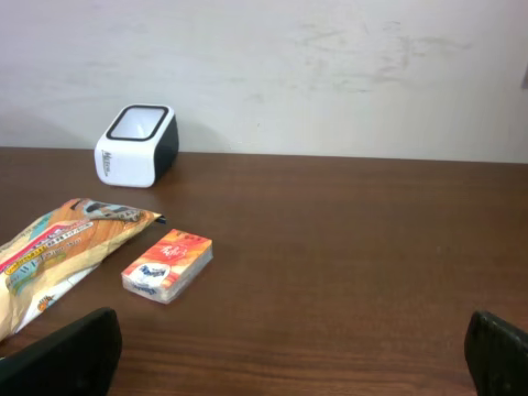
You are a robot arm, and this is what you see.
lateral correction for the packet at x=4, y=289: Left
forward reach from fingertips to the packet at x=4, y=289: 6.0 in
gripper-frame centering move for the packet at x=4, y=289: Left by 9.0 in and down by 4.5 in
